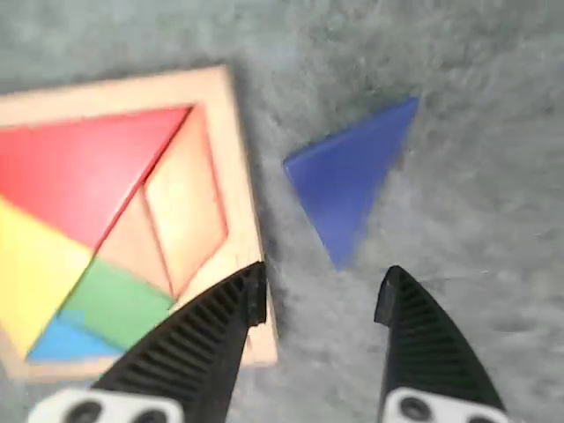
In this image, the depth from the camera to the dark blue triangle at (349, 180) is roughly 14.8 centimetres.
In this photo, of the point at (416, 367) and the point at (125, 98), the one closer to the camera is the point at (416, 367).
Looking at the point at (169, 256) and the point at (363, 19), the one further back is the point at (169, 256).
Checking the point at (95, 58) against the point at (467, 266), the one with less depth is the point at (95, 58).
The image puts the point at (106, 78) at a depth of 14.5 centimetres.
